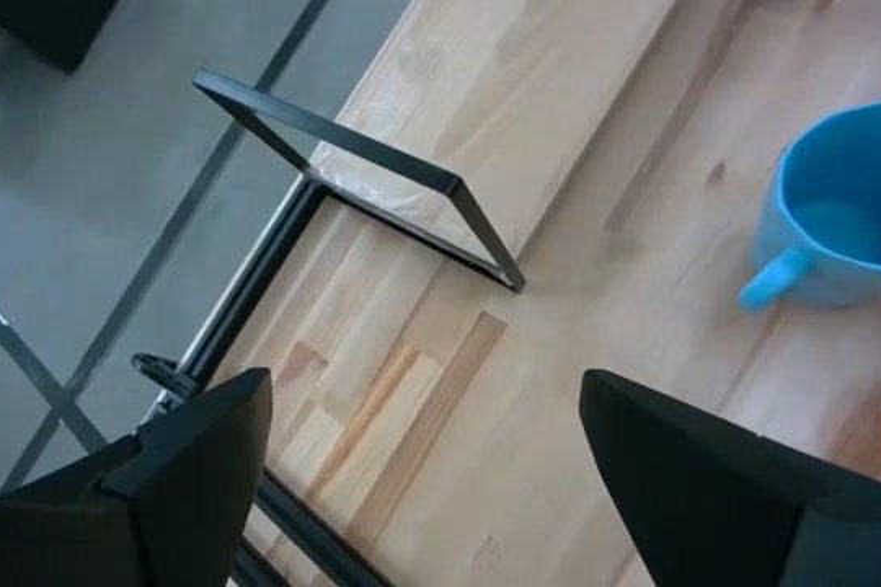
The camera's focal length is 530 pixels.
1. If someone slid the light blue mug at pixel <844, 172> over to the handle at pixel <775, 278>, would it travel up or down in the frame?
down
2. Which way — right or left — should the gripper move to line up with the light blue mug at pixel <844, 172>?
right
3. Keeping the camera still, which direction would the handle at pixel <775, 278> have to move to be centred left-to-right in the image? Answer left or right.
left
